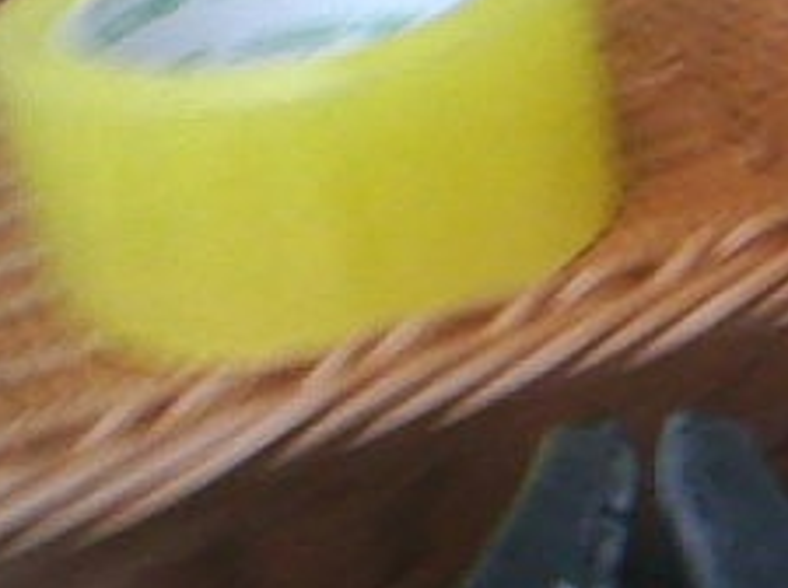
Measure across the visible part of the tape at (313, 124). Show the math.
True span ≈ 10.1 cm
Edges: (29, 195), (597, 53)
Apparent span = √((597 − 29)² + (195 − 53)²) = 585 px
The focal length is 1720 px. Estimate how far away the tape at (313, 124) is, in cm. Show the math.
Depth = focal length × true span / apparent span = 1720 × 10.1 / 585 = 29.7 cm
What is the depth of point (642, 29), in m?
0.397
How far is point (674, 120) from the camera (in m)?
0.362
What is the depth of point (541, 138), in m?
0.299
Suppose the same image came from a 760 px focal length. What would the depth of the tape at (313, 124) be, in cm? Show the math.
Depth = focal length × true span / apparent span = 760 × 10.1 / 585 = 13.1 cm
